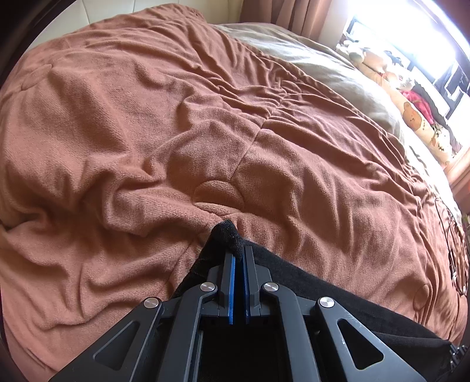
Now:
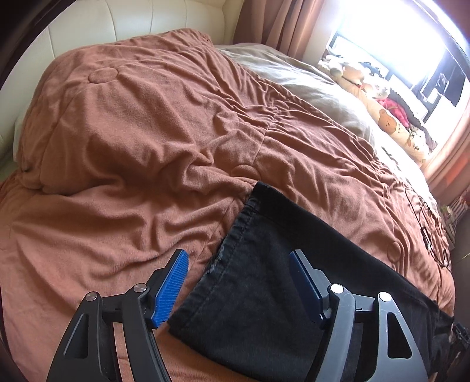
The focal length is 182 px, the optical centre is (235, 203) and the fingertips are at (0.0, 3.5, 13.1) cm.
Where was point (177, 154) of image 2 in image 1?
[95, 177]
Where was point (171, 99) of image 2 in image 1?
[111, 86]
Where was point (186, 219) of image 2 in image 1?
[112, 278]
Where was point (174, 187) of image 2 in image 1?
[103, 224]
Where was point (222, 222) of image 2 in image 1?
[168, 282]
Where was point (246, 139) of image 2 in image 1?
[224, 135]
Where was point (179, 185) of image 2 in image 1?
[105, 223]
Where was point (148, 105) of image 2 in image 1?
[72, 103]
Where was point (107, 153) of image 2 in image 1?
[22, 184]
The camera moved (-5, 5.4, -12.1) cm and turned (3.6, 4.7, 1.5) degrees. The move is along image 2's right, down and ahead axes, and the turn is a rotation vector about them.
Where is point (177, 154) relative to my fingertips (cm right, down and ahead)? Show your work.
In image 1: (95, 177)
Lens distortion: too large to triangulate
Estimated depth ≈ 23.0 cm
Right of the camera ≈ -7.8 cm
Down from the camera ≈ -6.6 cm
From the fingertips = (right, down, depth) − fingertips = (-7.8, -6.6, 23.0) − (0.0, 3.5, 13.1) = (-7.8, -10.1, 9.9) cm
Between the fingers? no
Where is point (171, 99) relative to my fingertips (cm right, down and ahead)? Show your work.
In image 1: (111, 86)
Lens distortion: too large to triangulate
Estimated depth ≈ 25.4 cm
Right of the camera ≈ -10.7 cm
Down from the camera ≈ -17.5 cm
From the fingertips = (right, down, depth) − fingertips = (-10.7, -17.5, 25.4) − (0.0, 3.5, 13.1) = (-10.7, -21.0, 12.3) cm
Between the fingers? no
